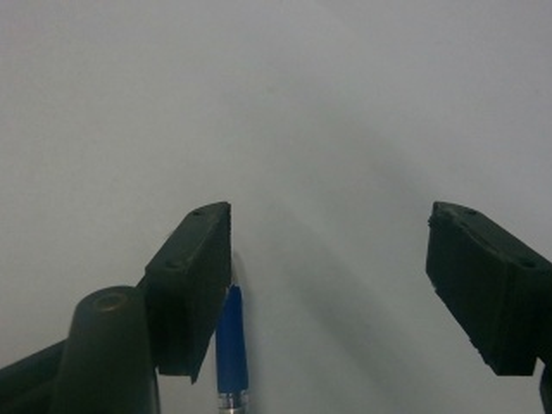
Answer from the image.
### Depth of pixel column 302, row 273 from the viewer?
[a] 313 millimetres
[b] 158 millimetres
b

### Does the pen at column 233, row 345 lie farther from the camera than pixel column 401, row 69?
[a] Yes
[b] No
b

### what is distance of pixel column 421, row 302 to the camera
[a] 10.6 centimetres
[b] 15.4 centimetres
b

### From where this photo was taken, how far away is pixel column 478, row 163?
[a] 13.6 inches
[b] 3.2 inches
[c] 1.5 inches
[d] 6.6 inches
d

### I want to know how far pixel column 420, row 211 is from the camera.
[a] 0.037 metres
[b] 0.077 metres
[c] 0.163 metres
c

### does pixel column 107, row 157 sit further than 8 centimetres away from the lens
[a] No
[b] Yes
b

